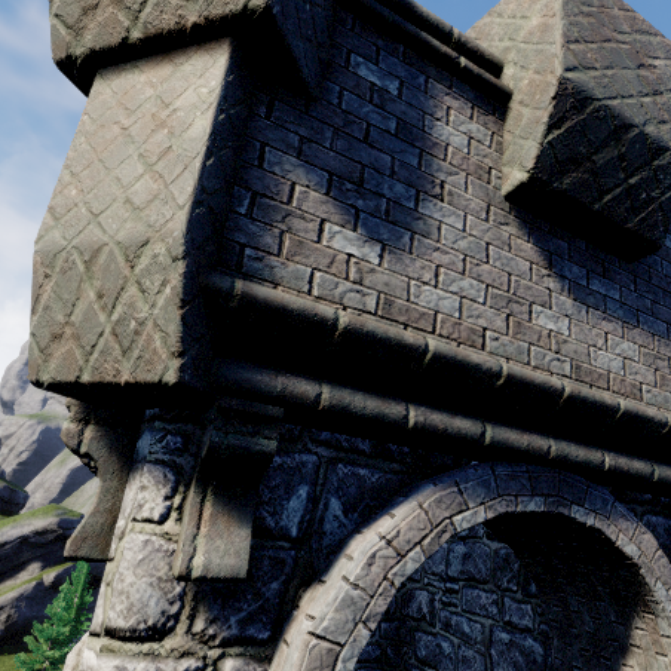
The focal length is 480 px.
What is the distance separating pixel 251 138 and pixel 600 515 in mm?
3267

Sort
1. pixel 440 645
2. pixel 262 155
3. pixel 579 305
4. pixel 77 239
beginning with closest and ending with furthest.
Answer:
pixel 77 239
pixel 262 155
pixel 579 305
pixel 440 645

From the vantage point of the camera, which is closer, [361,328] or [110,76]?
[361,328]

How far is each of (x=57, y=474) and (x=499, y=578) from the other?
92.8m

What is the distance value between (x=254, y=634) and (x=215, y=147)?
238 centimetres

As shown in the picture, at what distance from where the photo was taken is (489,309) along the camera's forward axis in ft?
9.63

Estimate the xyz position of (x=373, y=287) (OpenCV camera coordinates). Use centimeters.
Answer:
(22, -25, 264)

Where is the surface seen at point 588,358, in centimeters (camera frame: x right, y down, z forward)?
(178, 17, 317)

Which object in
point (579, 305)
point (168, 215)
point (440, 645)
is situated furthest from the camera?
point (440, 645)

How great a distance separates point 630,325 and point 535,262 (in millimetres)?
1004

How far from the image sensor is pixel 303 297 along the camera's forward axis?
246cm

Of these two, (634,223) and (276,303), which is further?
(634,223)

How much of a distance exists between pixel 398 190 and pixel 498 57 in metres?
1.74

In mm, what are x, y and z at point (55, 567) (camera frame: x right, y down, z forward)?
(-27694, 23423, 48246)

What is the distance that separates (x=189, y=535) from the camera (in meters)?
2.22

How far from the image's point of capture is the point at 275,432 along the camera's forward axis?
2322mm

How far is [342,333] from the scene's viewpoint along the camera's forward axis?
2.44m

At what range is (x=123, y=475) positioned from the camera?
8.85 feet

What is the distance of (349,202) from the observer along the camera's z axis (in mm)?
2758

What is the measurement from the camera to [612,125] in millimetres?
3229

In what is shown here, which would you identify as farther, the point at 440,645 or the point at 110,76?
the point at 440,645

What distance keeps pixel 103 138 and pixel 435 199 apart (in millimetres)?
1830

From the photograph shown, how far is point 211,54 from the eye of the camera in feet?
8.49
